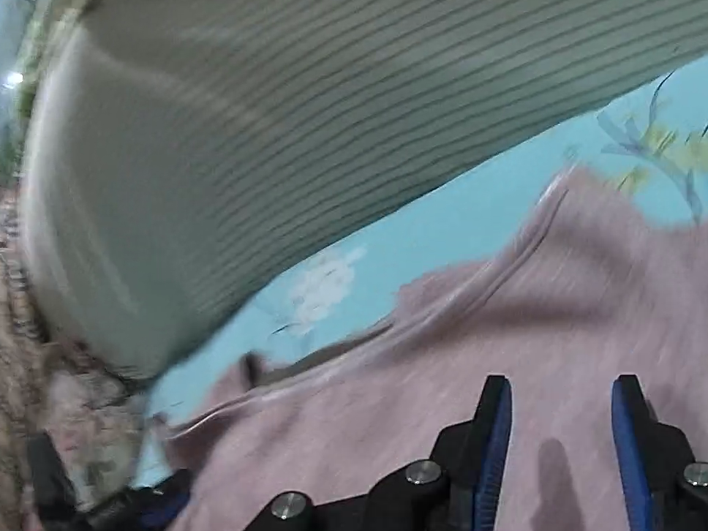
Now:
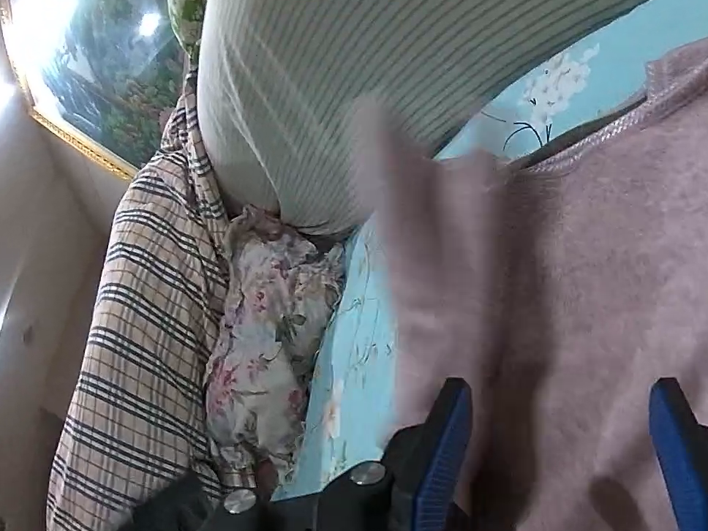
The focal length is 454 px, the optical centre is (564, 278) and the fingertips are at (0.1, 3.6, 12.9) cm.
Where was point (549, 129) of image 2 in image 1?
[308, 338]
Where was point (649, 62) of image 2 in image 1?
[401, 285]
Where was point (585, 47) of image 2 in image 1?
[353, 245]
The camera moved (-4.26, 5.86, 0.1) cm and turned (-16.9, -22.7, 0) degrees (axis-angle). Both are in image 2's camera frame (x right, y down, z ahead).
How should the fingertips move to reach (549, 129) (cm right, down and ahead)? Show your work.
Match in image 1: (308, 338)
Lens distortion: too large to triangulate
Estimated depth ≈ 31.1 cm
Right of the camera ≈ -1.0 cm
Down from the camera ≈ -10.6 cm
Offset = (right, down, depth) − fingertips = (-1.0, -10.6, 31.1) − (0.1, 3.6, 12.9) = (-1.1, -14.2, 18.2) cm
Would the fingertips close on that exact spot? no
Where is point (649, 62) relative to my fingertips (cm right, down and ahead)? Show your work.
Match in image 1: (401, 285)
Lens distortion: too large to triangulate
Estimated depth ≈ 24.4 cm
Right of the camera ≈ 5.0 cm
Down from the camera ≈ -12.8 cm
Offset = (right, down, depth) − fingertips = (5.0, -12.8, 24.4) − (0.1, 3.6, 12.9) = (4.9, -16.4, 11.5) cm
Would the fingertips close on that exact spot? no
